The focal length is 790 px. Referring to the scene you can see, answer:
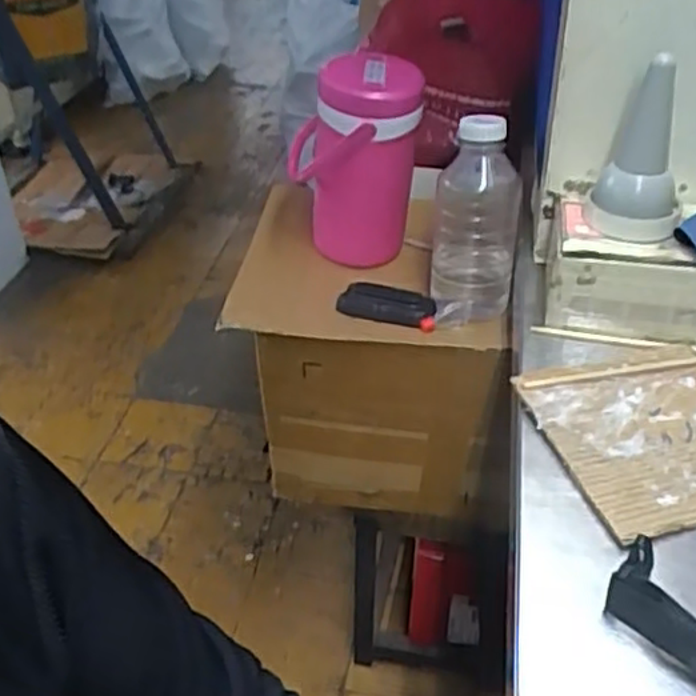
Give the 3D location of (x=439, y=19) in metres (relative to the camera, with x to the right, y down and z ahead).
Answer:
(0.118, -0.425, 1.017)

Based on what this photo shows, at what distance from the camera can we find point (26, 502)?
9.00 inches

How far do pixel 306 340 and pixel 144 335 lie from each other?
1308mm

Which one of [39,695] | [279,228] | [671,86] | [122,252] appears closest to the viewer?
[39,695]

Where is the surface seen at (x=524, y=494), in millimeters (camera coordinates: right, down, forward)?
(130, 107, 582)

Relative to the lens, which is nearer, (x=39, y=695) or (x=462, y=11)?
(x=39, y=695)

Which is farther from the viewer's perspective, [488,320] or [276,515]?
[276,515]

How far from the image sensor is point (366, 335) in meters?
0.885

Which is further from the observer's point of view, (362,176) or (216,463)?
(216,463)

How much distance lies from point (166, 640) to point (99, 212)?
2340 millimetres

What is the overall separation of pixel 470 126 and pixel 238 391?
117.5cm

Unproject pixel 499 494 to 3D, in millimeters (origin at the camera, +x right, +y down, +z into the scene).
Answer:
(190, 184, 997)

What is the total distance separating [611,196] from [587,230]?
0.038 metres

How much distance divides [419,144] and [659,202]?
44.2 centimetres

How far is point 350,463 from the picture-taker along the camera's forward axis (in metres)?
1.009

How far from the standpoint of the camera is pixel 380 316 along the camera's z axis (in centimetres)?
90.3

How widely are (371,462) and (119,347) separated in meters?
1.260

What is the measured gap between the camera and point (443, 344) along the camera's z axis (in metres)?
0.869

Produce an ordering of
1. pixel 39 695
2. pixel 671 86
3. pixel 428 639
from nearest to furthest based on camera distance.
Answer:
pixel 39 695 → pixel 671 86 → pixel 428 639

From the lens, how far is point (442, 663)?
1.303 m

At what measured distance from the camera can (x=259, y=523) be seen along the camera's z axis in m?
1.590

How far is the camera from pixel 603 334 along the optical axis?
730mm

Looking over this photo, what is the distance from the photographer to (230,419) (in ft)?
6.022
